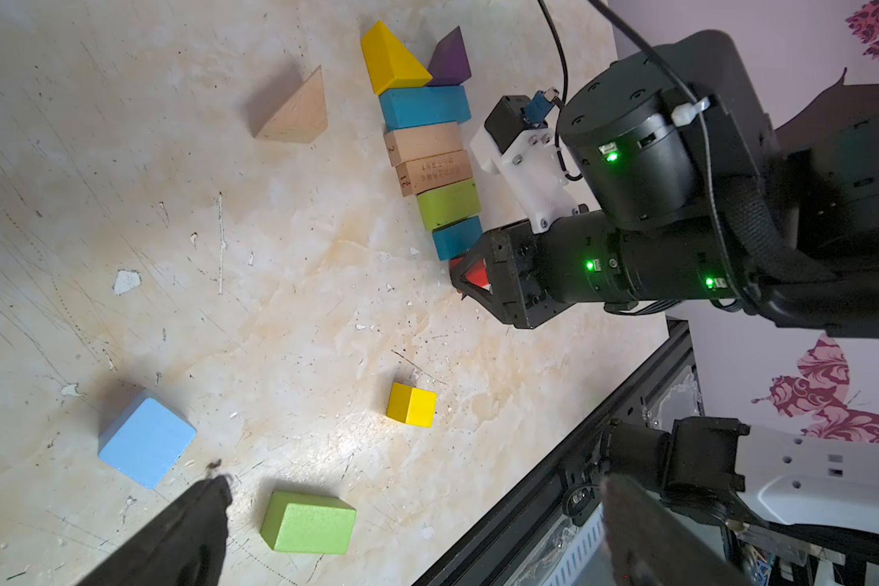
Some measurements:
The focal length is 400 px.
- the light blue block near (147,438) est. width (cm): 3.3
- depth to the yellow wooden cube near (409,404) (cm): 29.1
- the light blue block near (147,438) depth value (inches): 7.5
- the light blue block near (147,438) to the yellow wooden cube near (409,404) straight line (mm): 162
